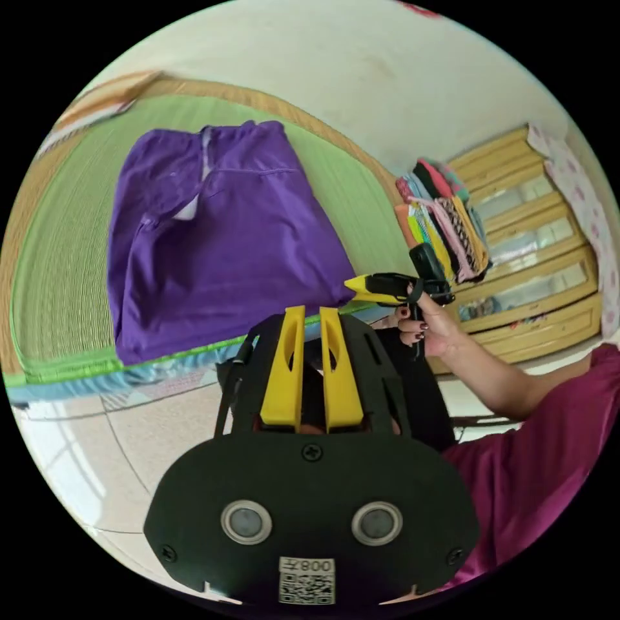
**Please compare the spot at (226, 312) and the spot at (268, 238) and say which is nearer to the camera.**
the spot at (226, 312)

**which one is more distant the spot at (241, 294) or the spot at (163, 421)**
the spot at (163, 421)

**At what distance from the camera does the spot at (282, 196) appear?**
14.6 inches

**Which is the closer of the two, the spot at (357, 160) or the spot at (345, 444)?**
the spot at (345, 444)

